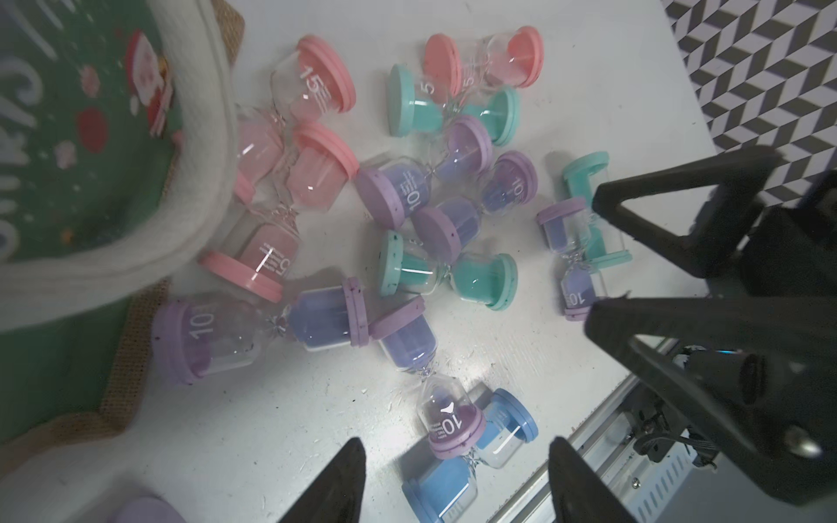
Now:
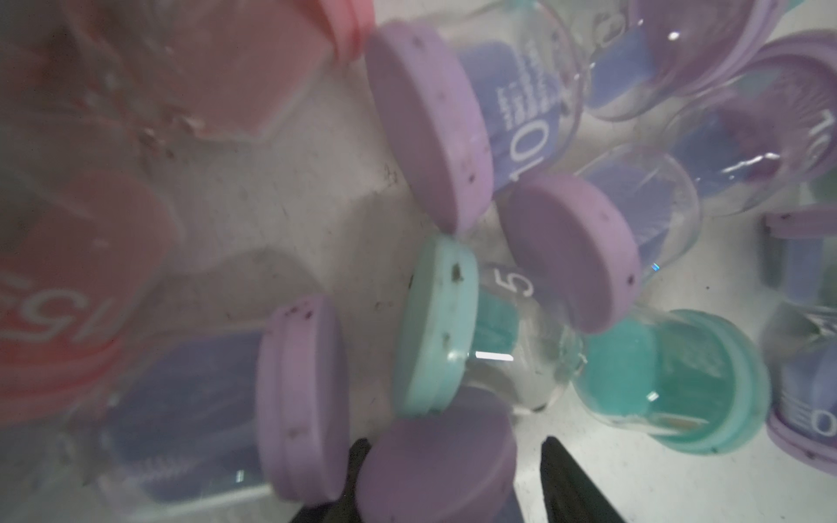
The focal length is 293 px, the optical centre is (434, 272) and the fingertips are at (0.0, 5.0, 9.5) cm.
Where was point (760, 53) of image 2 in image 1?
[498, 158]
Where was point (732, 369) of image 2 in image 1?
[504, 272]
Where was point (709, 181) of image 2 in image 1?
[495, 203]
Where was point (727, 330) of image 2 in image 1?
[507, 258]
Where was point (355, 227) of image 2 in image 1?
[359, 235]
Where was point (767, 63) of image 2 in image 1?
[497, 161]
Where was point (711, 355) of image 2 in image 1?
[496, 267]
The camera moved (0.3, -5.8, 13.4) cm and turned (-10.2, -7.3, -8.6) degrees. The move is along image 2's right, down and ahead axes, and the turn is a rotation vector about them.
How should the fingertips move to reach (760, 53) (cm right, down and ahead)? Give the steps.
In image 1: (498, 158)
Lens distortion: small
Corrected for the turn = (498, 158) rotated by (10.2, 7.3, 8.6) degrees = (570, 102)
Shift in x = 570 - 760 = -190 px
Pixels from centre = 570 - 434 = 136 px
Depth = (focal length · move right - pixels from centre · move ahead) / shift = (293 · 0.3 - 136 · 13.4) / (-190) = (87.9 - 1822.4) / (-190) = -1734.5 / (-190) = 9.1 cm
Right of the camera ≈ 10.1 cm
Down from the camera ≈ -6.5 cm
Offset = (right, down, depth) - fingertips = (10.1, -6.5, 9.1) - (0.0, 5.0, 9.5) = (10.1, -11.5, -0.4) cm
Would closing now pinch that exact spot? no
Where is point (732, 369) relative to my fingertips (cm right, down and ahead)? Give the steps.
In image 1: (504, 272)
Lens distortion: small
Corrected for the turn = (504, 272) rotated by (10.2, 7.3, 8.6) degrees = (549, 232)
Shift in x = 549 - 732 = -183 px
Pixels from centre = 549 - 434 = 115 px
Depth = (focal length · move right - pixels from centre · move ahead) / shift = (293 · 0.3 - 115 · 13.4) / (-183) = (87.9 - 1541) / (-183) = -1453.1 / (-183) = 7.9 cm
Right of the camera ≈ 8.1 cm
Down from the camera ≈ 2.4 cm
Offset = (right, down, depth) - fingertips = (8.1, 2.4, 7.9) - (0.0, 5.0, 9.5) = (8.1, -2.6, -1.6) cm
Would closing now pinch that exact spot? no
